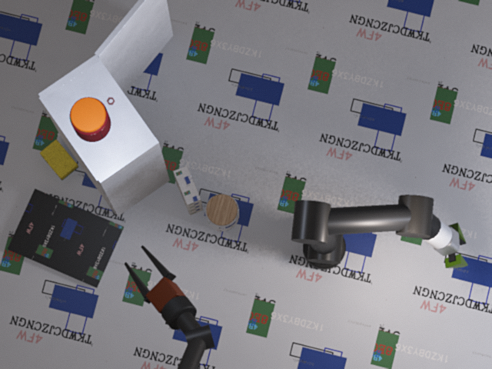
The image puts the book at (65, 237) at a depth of four hundred sixty-two centimetres.
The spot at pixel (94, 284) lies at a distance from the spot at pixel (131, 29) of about seventy-two centimetres.
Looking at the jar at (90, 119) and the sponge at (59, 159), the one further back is the sponge.
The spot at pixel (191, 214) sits four hundred sixty-three centimetres from the camera.
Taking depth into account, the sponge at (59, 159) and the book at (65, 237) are twenty centimetres apart.
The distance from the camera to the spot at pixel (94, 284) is four hundred sixty centimetres.
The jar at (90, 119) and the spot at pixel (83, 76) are seventeen centimetres apart.
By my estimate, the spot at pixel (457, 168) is four hundred sixty-six centimetres from the camera.
